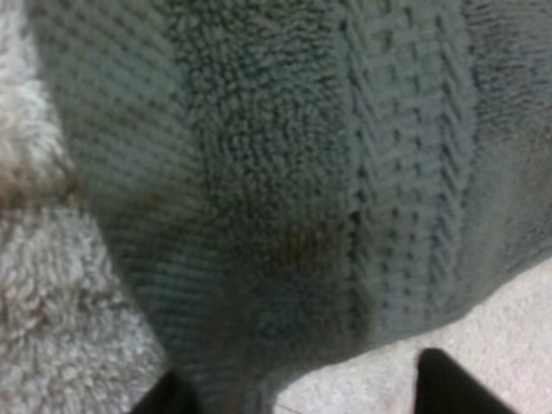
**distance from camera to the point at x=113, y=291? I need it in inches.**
3.6 inches

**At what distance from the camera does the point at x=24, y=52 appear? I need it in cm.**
7.2 centimetres

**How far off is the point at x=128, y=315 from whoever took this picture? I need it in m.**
0.094 metres

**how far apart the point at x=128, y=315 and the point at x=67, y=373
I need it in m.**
0.015 metres

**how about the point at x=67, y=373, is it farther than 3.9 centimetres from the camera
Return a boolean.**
True

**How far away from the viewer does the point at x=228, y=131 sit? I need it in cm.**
8.6 centimetres

